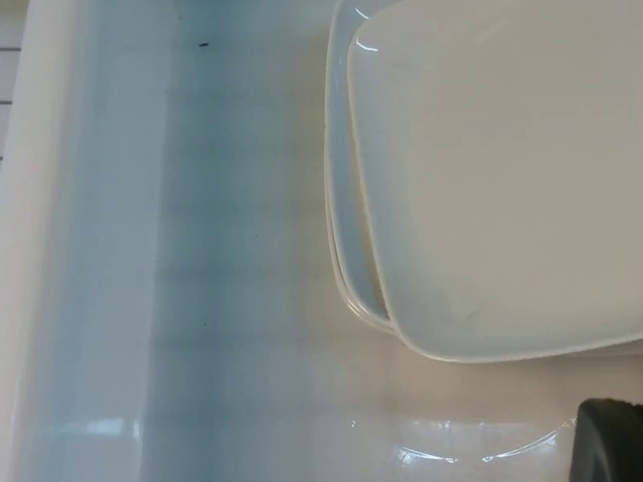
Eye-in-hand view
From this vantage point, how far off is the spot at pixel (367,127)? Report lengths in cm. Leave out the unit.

41.1

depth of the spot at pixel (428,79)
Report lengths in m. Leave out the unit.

0.427

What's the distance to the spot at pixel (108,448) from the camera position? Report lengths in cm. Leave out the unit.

35.8

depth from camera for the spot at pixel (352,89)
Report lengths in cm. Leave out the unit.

41.6

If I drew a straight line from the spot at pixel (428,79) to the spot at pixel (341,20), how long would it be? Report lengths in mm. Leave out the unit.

61

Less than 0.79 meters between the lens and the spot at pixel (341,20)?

yes

